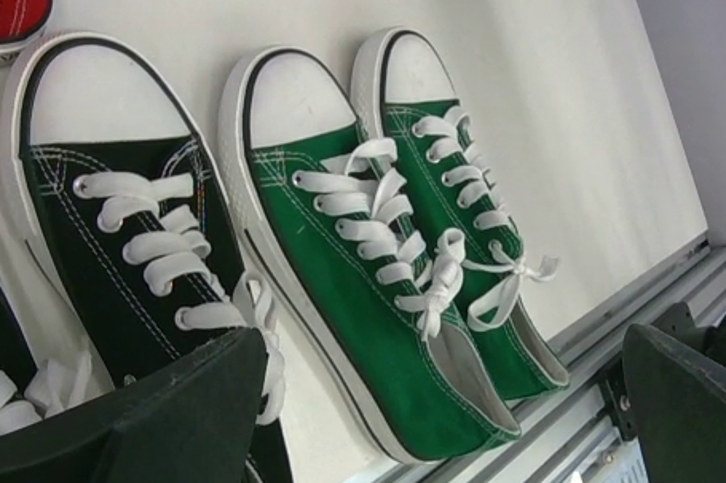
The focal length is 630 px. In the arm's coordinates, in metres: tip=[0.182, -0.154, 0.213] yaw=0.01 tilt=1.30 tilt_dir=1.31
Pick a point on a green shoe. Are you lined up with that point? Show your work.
Green shoe: pixel (402, 90)
Spot straight below the gripper: (151, 401)
Gap right in the picture ≈ 0.111 m
Gap up in the picture ≈ 0.197 m
Picture right, in the arm's axes = (cos(yaw), sin(yaw)) = (cos(0.01), sin(0.01)) = (1.000, 0.010)
Picture up, in the arm's axes = (-sin(yaw), cos(yaw)) = (-0.010, 1.000)
Move = gap right * picture right + gap up * picture up = 0.111 * (1.000, 0.010) + 0.197 * (-0.010, 1.000) = (0.109, 0.198) m
Target = tip + move = (0.182, -0.154) + (0.109, 0.198) = (0.291, 0.044) m
Length of the move = sqrt(0.109^2 + 0.198^2) = 0.226 m
Lined up (within 0.02 m)? 0.226 >= 0.02, so no
